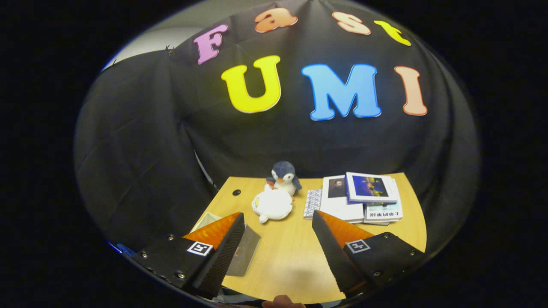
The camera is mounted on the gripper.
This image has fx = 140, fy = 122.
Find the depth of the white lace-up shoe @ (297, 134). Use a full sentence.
I can't find the white lace-up shoe in this picture.

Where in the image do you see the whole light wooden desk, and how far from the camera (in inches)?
(291, 261), 15.1 in

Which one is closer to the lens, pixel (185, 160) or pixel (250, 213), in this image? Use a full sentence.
The nearer to the camera, of pixel (185, 160) and pixel (250, 213), is pixel (250, 213).

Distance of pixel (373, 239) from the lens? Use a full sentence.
The depth at pixel (373, 239) is 2.6 in.

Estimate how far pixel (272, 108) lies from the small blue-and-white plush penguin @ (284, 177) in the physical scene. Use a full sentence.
In the real scene, the small blue-and-white plush penguin @ (284, 177) and pixel (272, 108) are separated by 15.3 in, point to point.

